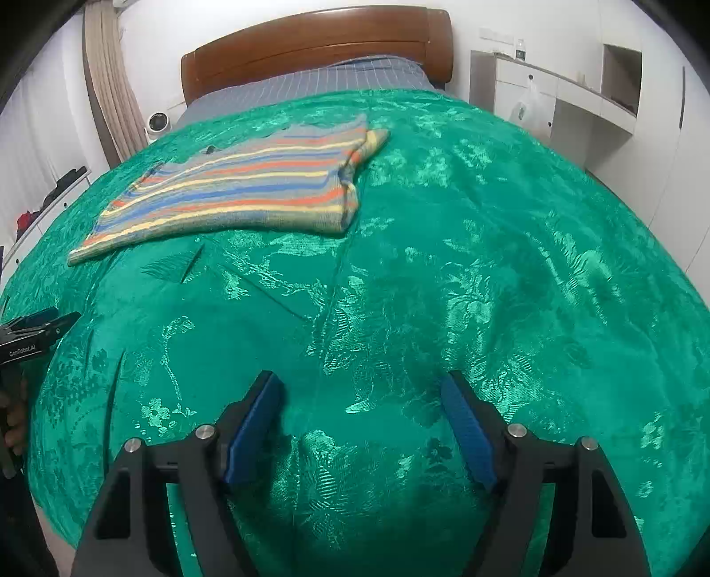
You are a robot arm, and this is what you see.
Not the pixel distance, the real one: how far is point x=556, y=413 from point x=215, y=291, in cm? Answer in JSON. Answer: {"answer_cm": 18.4}
Camera-to-point x=556, y=413 range, in cm? Answer in JSON. Answer: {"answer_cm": 8.5}
Work out how far point x=460, y=390 is from the camera's viewpoint. [cm] Answer in JSON. Answer: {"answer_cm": 8.8}
